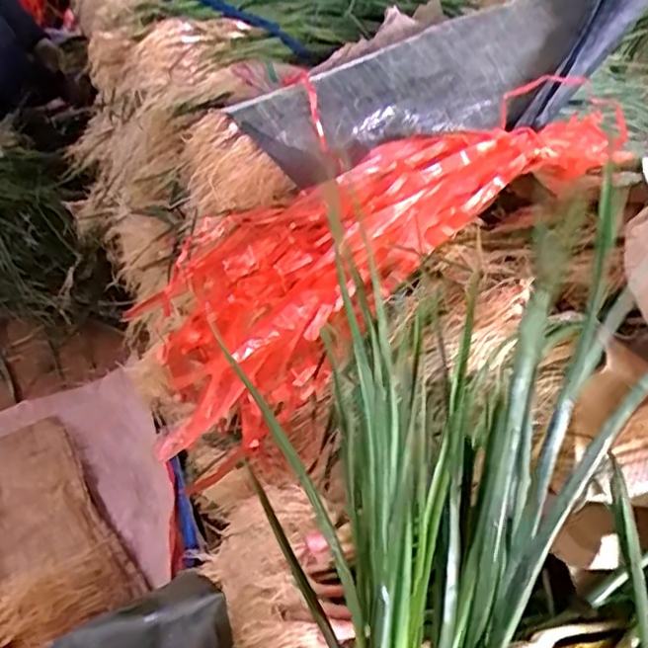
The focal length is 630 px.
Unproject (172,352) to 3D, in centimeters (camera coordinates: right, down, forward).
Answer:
(-18.1, 3.4, 75.2)

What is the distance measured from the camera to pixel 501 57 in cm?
72.3

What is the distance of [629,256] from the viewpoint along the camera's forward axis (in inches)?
20.96

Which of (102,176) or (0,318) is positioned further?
(102,176)

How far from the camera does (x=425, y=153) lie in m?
0.591

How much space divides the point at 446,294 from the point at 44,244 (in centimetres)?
99.3

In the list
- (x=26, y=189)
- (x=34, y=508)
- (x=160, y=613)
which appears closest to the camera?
(x=160, y=613)

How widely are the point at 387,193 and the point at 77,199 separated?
106.8cm

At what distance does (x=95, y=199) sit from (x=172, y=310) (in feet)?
2.446

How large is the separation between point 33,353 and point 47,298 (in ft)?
0.389

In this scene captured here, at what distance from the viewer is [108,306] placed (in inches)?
48.82

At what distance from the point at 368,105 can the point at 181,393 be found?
1.324 feet

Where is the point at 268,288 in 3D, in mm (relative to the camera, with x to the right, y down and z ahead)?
(-57, -36, 643)

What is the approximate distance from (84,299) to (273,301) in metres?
0.742

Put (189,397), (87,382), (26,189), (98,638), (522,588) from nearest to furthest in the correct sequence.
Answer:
(522,588) < (98,638) < (189,397) < (87,382) < (26,189)

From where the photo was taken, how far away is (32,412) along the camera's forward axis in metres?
1.005

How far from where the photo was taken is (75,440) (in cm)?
94.9

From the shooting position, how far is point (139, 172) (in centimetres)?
131.0

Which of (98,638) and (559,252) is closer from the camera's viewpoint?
(98,638)

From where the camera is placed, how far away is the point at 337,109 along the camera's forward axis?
0.704 meters

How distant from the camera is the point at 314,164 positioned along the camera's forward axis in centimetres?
71.4

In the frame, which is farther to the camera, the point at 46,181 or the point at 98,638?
the point at 46,181

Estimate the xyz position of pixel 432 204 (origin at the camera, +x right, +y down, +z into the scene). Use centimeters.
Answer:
(9.6, -10.6, 56.0)
